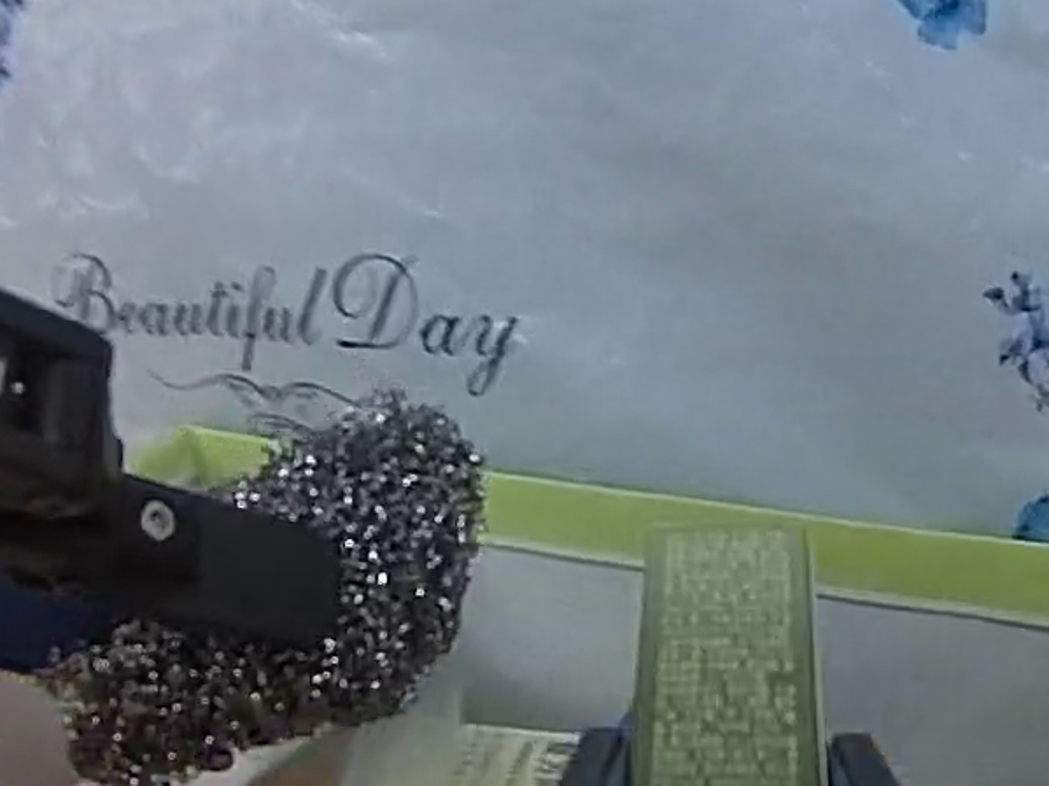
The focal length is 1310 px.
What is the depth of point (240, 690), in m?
0.182
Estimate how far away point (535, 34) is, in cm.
28.3
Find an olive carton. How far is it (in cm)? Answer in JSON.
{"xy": [725, 713], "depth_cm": 13.1}
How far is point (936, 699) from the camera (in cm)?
30.2
